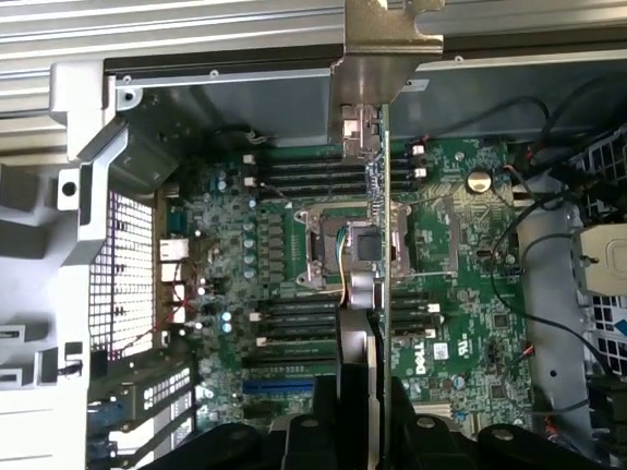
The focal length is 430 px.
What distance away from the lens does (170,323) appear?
14.39 inches

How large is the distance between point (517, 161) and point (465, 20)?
0.554 feet

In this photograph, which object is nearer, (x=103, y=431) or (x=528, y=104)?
(x=103, y=431)

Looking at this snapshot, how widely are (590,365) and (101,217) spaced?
1.315ft

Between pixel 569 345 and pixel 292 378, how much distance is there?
0.24m

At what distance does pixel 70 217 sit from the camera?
1.333 ft

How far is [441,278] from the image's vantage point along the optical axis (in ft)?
1.20

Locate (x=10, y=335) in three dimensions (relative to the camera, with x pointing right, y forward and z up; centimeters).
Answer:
(-25.7, 36.8, -8.5)

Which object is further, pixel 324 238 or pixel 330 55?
pixel 324 238

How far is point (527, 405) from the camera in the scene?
35.0 cm

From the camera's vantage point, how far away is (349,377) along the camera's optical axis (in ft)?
0.39

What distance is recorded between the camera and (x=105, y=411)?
24.9cm

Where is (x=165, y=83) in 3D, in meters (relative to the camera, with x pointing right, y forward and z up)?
(-0.084, 0.243, 0.086)

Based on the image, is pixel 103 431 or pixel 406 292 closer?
pixel 103 431

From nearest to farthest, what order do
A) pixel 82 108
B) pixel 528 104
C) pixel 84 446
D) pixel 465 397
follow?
pixel 84 446, pixel 82 108, pixel 528 104, pixel 465 397

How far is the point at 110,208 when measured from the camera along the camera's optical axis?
0.28 m

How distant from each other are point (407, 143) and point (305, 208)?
10.7cm

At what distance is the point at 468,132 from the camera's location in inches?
14.49

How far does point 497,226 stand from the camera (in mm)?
369

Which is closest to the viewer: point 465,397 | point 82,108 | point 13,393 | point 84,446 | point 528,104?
point 84,446

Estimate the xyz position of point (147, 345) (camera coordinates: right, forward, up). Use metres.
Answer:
(-0.126, 0.329, -0.084)

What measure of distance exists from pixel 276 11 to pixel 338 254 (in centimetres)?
25.7

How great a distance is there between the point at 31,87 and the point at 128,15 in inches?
4.76
